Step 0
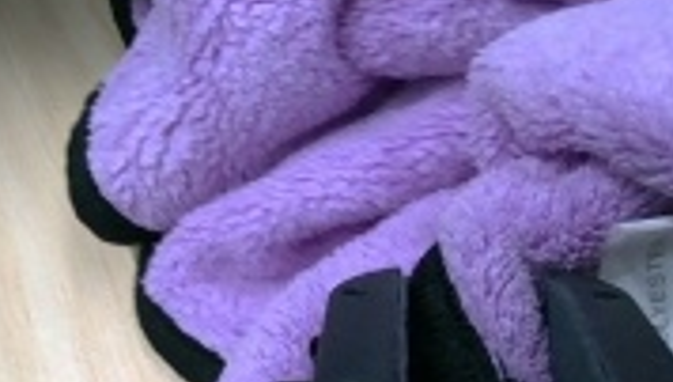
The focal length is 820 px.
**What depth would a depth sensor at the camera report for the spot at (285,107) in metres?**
approximately 0.159m

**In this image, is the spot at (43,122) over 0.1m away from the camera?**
yes

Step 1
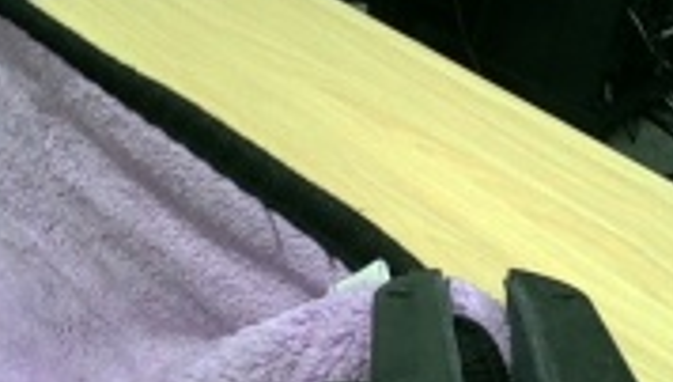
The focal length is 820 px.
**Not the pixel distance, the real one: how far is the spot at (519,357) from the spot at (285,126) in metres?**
approximately 0.467m

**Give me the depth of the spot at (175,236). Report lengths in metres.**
approximately 0.172m

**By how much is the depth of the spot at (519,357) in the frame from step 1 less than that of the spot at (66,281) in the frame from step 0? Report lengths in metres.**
0.088m

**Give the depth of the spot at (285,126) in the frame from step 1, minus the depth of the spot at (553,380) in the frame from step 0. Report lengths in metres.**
0.465m

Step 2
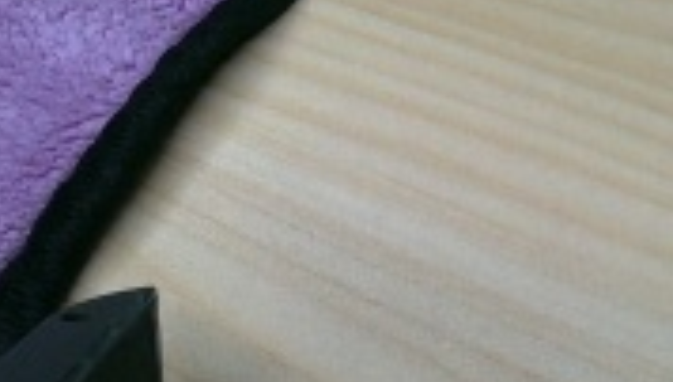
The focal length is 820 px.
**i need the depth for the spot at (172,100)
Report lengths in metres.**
approximately 0.131m

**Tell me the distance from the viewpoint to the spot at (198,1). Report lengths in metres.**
approximately 0.140m

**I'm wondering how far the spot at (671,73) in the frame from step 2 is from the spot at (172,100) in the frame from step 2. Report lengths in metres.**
approximately 0.080m

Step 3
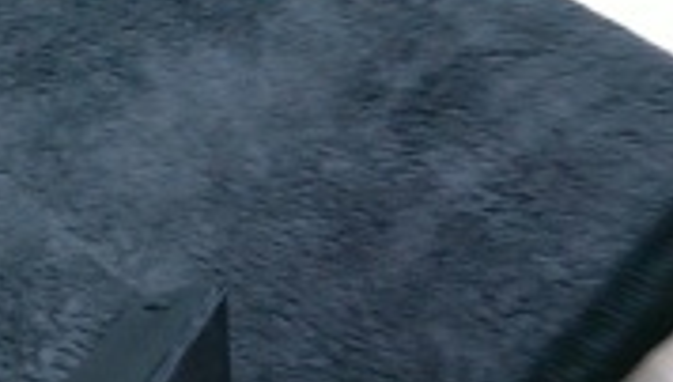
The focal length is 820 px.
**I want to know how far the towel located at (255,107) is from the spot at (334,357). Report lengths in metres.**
approximately 0.065m

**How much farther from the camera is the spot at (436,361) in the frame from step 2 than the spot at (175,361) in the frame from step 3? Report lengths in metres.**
0.026m

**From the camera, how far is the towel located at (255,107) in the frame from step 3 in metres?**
approximately 0.185m

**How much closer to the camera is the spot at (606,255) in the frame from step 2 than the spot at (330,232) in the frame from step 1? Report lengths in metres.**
0.032m

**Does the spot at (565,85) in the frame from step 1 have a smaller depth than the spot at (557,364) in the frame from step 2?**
no

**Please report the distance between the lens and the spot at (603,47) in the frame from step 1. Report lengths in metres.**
approximately 1.753m

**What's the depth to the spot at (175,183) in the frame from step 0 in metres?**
approximately 0.164m

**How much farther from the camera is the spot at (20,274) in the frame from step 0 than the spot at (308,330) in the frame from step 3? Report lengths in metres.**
0.034m

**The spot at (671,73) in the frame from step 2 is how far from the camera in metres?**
approximately 0.133m

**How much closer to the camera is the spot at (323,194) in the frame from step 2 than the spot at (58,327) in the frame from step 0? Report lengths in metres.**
0.048m

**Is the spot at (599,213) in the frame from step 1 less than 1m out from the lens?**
yes

